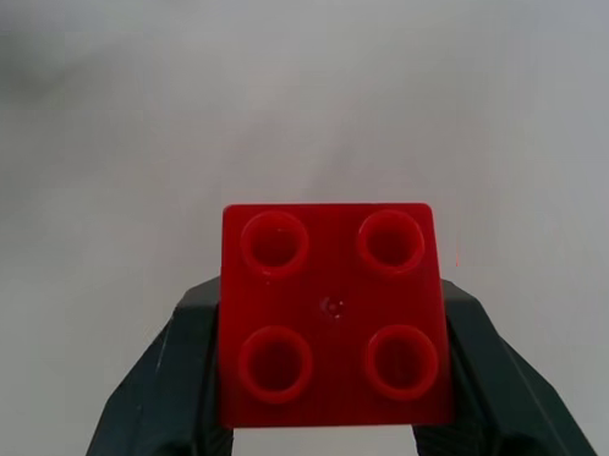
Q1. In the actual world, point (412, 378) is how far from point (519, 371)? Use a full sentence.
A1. Measured in 3D, the distance from point (412, 378) to point (519, 371) is 1.4 cm.

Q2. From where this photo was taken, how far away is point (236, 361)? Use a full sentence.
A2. From the lens, point (236, 361) is about 6.7 cm away.

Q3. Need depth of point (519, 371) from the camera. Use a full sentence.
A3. Point (519, 371) appears at a camera distance of 6.5 cm.

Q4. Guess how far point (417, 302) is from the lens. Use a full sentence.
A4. Looking through the camera, point (417, 302) is about 7.0 cm away.

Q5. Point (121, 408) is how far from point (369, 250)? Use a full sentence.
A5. The distance separating point (369, 250) and point (121, 408) is roughly 4.0 cm.

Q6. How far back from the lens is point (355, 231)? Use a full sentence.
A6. The estimated depth of point (355, 231) from the camera is 7.2 cm.

